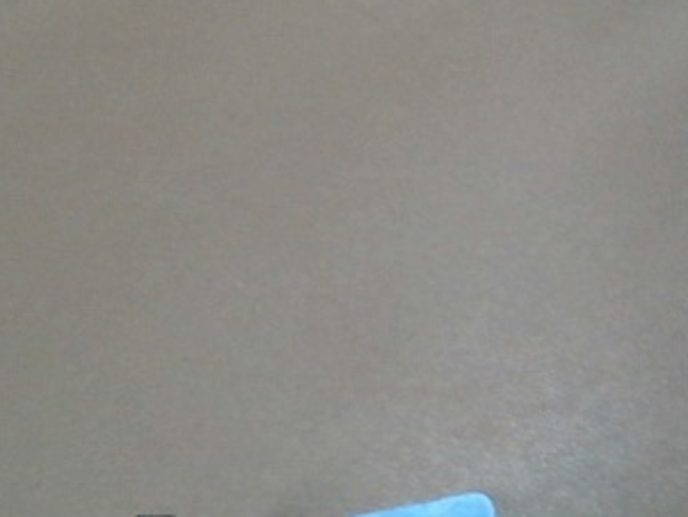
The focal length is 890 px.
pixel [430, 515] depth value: 6.7 in
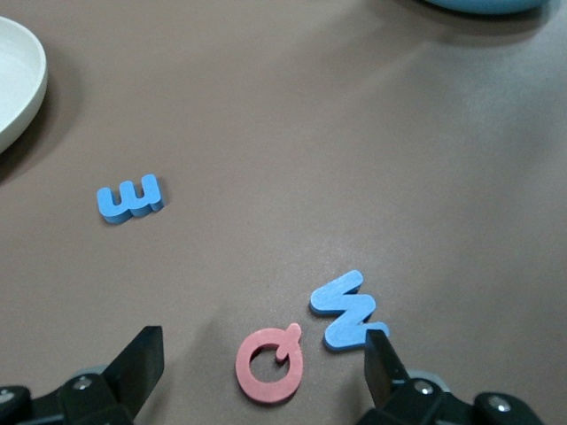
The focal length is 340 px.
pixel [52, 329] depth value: 6.8 in
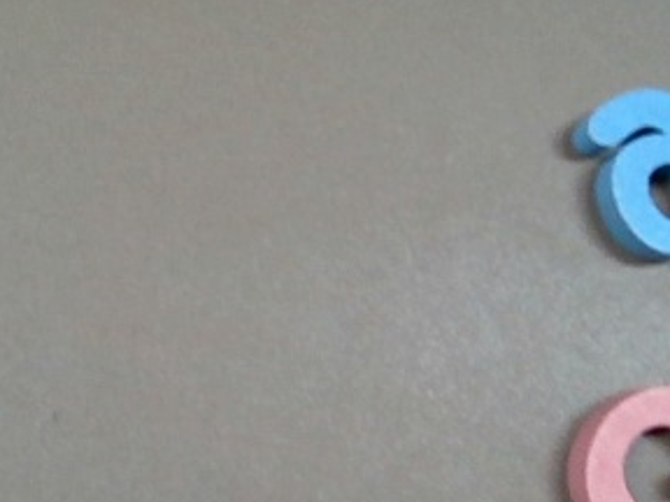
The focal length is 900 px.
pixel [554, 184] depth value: 7.1 in
